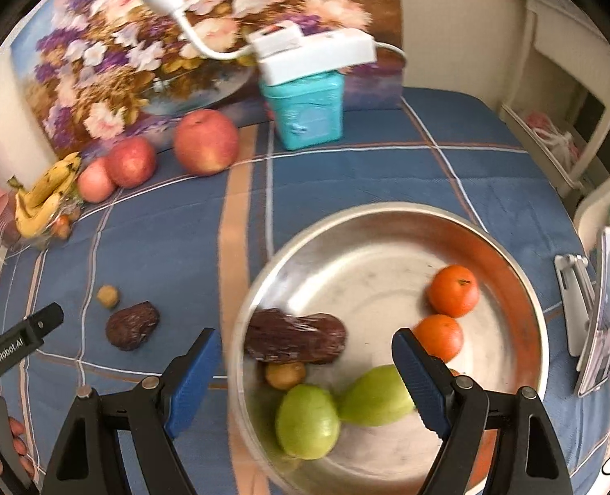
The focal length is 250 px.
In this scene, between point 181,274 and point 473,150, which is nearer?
point 181,274

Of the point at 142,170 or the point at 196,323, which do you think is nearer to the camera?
the point at 196,323

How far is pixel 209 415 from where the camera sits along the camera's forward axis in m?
0.14

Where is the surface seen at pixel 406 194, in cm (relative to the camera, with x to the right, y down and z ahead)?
(9.4, -5.0, 21.7)

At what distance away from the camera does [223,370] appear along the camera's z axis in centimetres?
16.3

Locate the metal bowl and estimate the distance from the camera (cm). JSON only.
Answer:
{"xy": [511, 270], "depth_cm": 14.2}

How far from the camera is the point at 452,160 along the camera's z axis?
0.781 feet

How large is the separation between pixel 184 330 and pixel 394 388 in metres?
0.16

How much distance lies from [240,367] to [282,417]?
0.130 ft

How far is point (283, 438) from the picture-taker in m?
0.11

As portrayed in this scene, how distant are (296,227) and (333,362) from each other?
0.11 m

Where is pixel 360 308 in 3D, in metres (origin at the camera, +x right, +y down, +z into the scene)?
(0.040, 0.044, 0.176)

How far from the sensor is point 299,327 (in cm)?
14.1

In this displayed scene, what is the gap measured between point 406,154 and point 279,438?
0.921 ft

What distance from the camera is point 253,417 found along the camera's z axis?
123mm

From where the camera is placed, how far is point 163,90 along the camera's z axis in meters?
0.24

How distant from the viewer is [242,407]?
123 millimetres

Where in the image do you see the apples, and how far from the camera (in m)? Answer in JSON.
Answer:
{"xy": [206, 143], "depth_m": 0.224}

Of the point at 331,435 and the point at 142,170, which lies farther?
the point at 142,170
